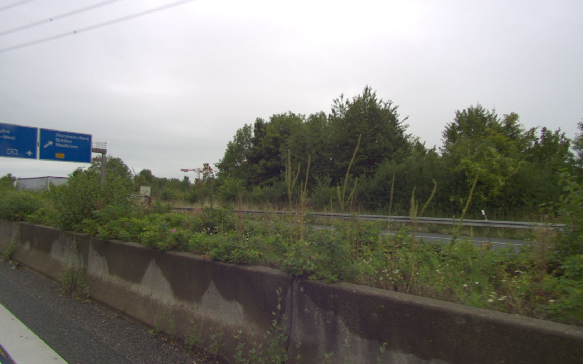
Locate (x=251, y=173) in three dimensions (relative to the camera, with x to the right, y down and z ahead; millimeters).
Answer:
(-4922, -1038, 43380)

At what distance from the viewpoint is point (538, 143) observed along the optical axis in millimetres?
25037

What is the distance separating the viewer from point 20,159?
46.1m

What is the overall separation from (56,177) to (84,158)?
9.16 meters

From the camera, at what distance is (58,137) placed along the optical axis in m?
49.6

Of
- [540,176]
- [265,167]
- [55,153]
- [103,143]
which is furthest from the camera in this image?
[103,143]

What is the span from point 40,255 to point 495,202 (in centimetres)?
2151

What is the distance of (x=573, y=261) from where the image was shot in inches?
377

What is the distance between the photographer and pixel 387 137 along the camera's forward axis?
31.8m

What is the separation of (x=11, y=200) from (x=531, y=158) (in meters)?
28.2

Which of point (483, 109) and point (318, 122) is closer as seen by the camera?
point (483, 109)

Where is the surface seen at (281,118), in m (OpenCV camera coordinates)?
(-1.25, -7.71, 44.46)

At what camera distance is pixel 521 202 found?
2048cm

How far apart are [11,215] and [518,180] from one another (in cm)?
2282

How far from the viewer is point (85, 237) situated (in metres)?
5.41

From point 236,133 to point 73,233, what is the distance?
41856 mm

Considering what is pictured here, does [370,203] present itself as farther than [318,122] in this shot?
No

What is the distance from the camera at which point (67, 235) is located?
5845 millimetres

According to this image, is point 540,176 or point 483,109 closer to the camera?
point 540,176

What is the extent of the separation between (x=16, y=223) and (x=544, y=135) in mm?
28226

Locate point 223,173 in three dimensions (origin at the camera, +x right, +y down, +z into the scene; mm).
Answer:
(-9771, -1183, 51288)

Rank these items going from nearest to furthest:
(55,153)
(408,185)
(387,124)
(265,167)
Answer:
1. (408,185)
2. (387,124)
3. (265,167)
4. (55,153)

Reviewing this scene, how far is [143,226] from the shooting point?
497 centimetres
